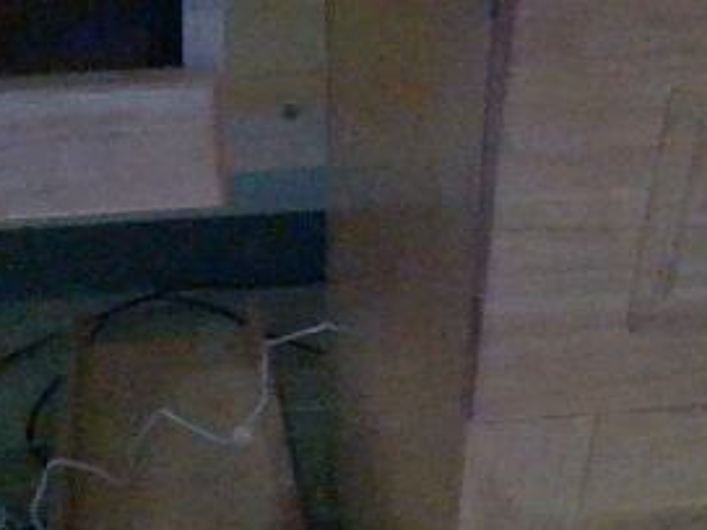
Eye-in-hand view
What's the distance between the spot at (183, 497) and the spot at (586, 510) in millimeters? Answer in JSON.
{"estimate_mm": 544}
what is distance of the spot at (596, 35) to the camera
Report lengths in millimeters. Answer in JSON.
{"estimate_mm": 364}
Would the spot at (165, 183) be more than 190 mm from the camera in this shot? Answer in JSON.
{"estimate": true}
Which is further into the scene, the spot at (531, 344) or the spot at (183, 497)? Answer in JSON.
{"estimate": "spot at (183, 497)"}
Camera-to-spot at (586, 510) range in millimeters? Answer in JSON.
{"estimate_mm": 493}
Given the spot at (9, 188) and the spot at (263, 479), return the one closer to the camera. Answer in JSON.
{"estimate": "spot at (9, 188)"}
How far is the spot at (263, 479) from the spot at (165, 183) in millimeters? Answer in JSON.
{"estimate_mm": 657}
